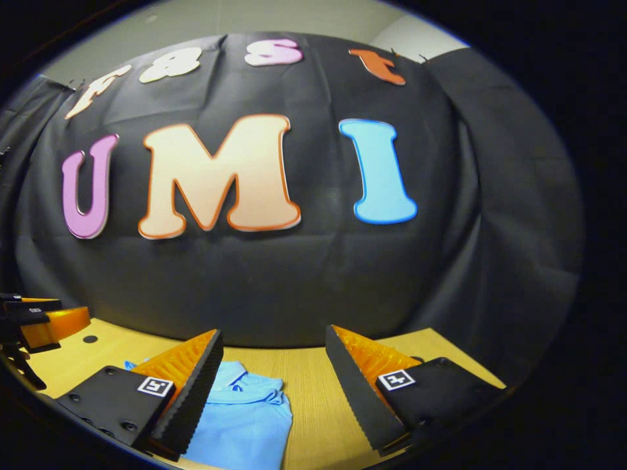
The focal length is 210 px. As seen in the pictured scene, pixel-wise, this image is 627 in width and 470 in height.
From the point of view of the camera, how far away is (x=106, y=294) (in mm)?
328

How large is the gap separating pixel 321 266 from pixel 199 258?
25.4cm

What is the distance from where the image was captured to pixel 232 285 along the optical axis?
0.400 metres

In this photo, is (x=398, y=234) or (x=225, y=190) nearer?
(x=225, y=190)

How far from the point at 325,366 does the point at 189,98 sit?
0.800 m

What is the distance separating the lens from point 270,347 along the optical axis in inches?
17.22

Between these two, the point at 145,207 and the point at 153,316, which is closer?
the point at 145,207

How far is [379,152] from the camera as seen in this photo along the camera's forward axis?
448 millimetres

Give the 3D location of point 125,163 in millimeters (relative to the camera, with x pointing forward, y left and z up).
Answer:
(302, 417, 198)

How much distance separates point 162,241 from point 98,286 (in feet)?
0.968

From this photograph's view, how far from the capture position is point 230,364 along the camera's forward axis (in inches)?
13.51

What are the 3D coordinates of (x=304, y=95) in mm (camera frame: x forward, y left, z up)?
(424, 2, 407)

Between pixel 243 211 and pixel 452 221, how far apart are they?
1.831ft

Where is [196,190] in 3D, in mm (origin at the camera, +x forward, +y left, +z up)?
(362, 230, 105)

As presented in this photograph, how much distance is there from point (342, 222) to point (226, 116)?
0.382 m

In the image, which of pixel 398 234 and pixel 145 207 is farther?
pixel 398 234

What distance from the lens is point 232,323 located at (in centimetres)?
41.2

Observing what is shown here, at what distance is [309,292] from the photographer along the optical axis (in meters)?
0.431

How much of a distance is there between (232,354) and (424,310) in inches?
21.46

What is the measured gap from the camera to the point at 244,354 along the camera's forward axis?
1.317ft

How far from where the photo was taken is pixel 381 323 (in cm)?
48.2
